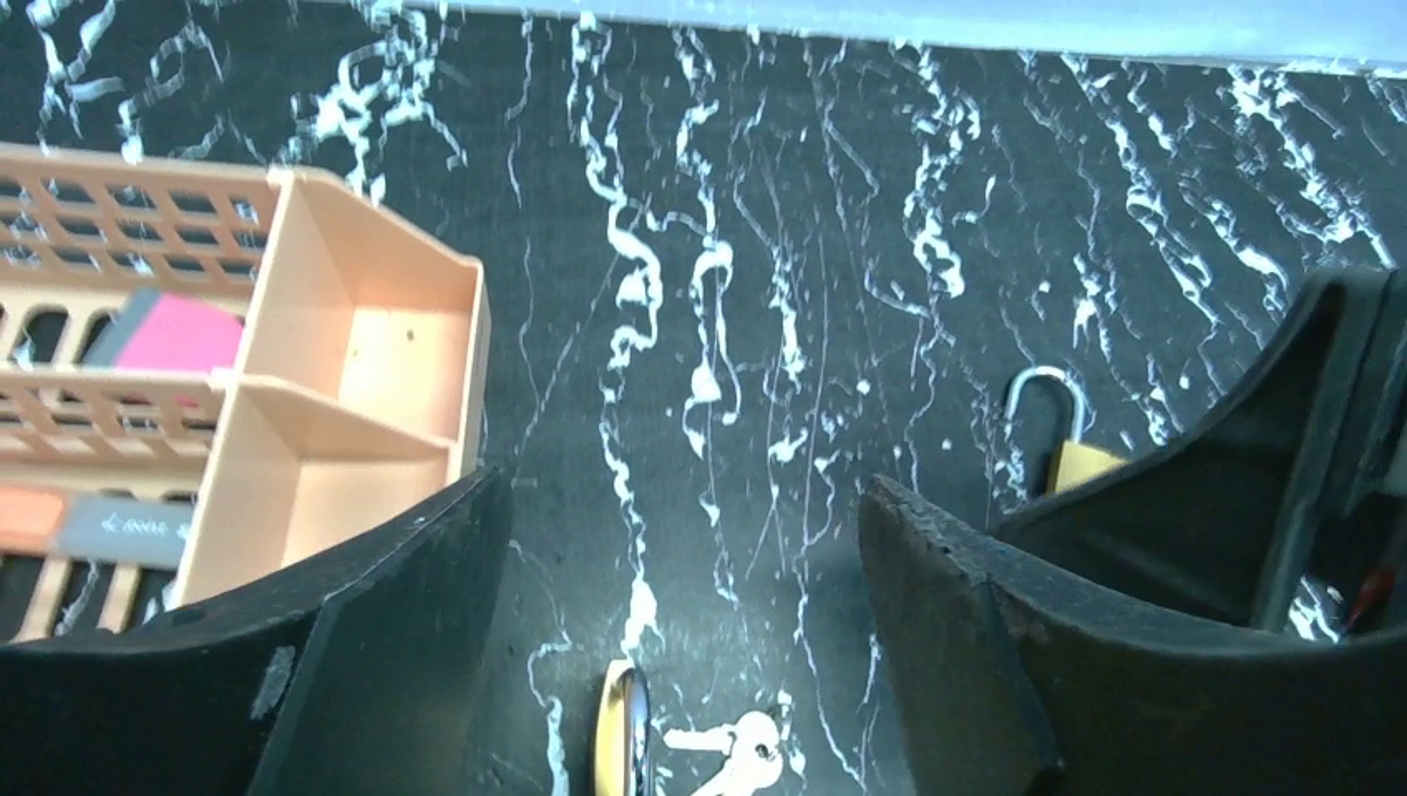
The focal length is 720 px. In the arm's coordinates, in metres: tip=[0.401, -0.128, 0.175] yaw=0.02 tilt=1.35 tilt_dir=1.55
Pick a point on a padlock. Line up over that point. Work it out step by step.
Padlock: at (1077, 456)
Where the gripper would land: (618, 625)
Offset right in the picture ≈ 0.215 m
Offset up in the picture ≈ 0.079 m
Picture right, in the arm's axes = (cos(yaw), sin(yaw)) = (cos(0.02), sin(0.02)) = (1.000, 0.020)
Picture up, in the arm's axes = (-sin(yaw), cos(yaw)) = (-0.020, 1.000)
Move = offset right * picture right + offset up * picture up = 0.215 * (1.000, 0.020) + 0.079 * (-0.020, 1.000) = (0.213, 0.083) m
Target = tip + move = (0.401, -0.128) + (0.213, 0.083) = (0.614, -0.045) m
Distance to move = sqrt(0.213^2 + 0.083^2) = 0.229 m
Lined up before moving (within 0.02 m)? 0.229 >= 0.02, so no
